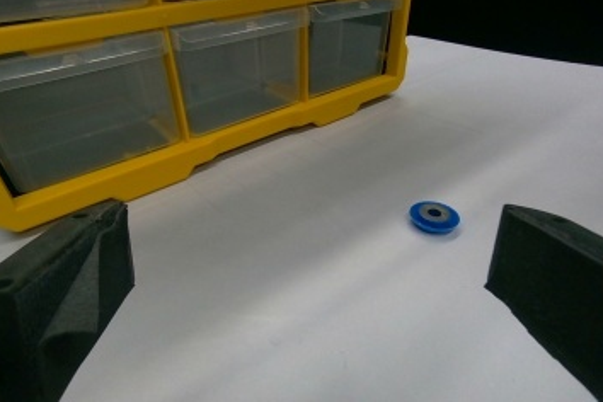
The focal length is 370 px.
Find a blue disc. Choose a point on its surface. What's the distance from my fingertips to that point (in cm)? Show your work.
Where the fingertips would meet: pixel (308, 219), depth ≈ 11.2 cm
Blue disc: pixel (435, 218), depth ≈ 22.1 cm
Forward = object depth - fingertip depth = 22.1 - 11.2 = 10.9 cm
Right of the fingertips ≈ 8.7 cm
Down from the fingertips ≈ 0.6 cm
Distance = sqrt(forward^2 + right^2 + down^2) = sqrt(10.9^2 + 8.7^2 + 0.6^2) = 14.0 cm
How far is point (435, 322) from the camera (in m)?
0.168
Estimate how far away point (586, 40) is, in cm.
60.6
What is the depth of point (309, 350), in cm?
16.0
